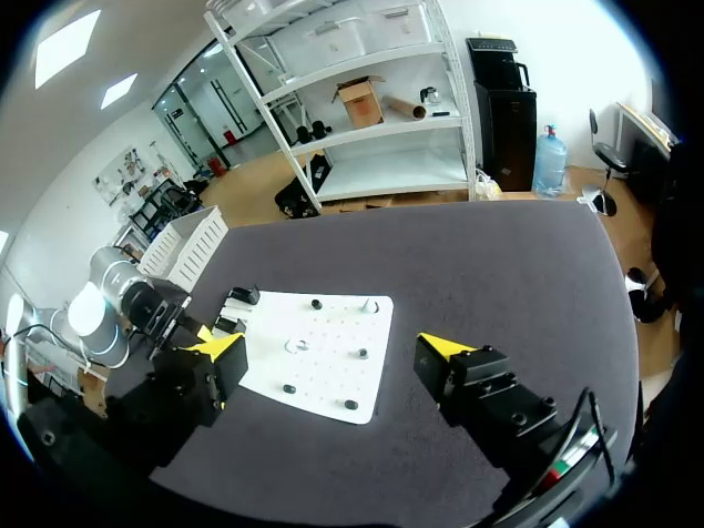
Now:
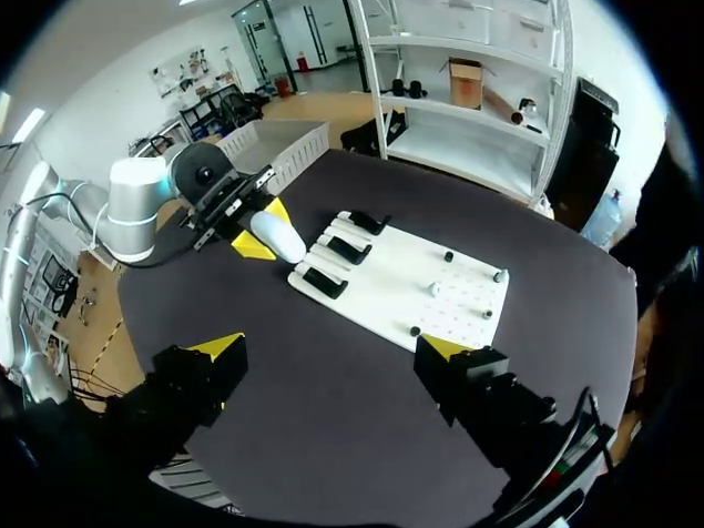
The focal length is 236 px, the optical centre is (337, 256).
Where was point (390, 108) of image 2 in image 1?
[308, 155]
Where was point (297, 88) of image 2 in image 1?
[230, 163]
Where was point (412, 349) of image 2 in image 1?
[294, 406]
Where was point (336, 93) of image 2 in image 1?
[265, 157]
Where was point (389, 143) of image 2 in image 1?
[317, 190]
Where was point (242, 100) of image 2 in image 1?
[179, 193]
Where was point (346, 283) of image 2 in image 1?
hidden
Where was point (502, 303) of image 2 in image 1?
[388, 332]
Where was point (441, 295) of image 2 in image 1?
[314, 346]
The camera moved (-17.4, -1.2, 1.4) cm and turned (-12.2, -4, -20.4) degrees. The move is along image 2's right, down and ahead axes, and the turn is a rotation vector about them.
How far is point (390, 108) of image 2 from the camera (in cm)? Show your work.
In image 1: (308, 155)
Lens distortion: too large to triangulate
Depth: about 167.3 cm
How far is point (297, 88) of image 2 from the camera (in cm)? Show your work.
In image 1: (230, 163)
Lens distortion: too large to triangulate
Depth: about 357.0 cm
